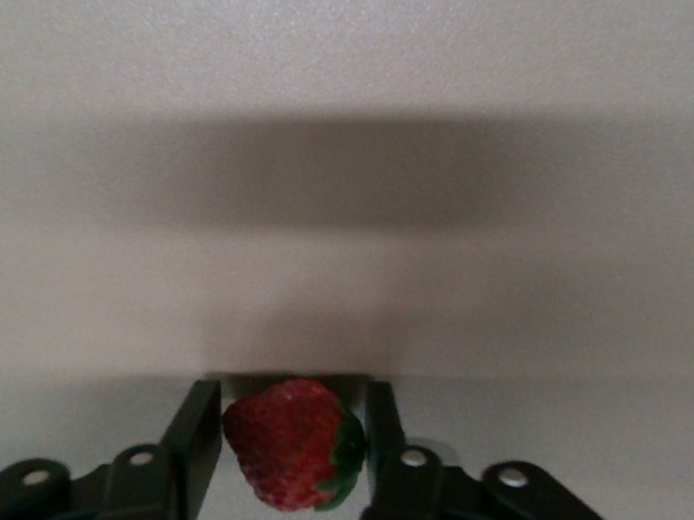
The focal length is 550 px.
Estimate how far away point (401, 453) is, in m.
0.12
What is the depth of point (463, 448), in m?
0.16
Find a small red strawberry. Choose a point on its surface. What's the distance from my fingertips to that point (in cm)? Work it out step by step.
Where the fingertips would meet: at (290, 413), depth ≈ 16.4 cm
Small red strawberry: at (297, 440), depth ≈ 13.6 cm
Forward = object depth − fingertip depth = 13.6 − 16.4 = -2.8 cm
Right of the fingertips ≈ 0.3 cm
Down from the fingertips ≈ -0.4 cm
Straight-line distance = √(forward² + right² + down²) = √((-2.8)² + 0.3² + (-0.4)²) = 2.8 cm
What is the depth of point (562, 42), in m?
0.13
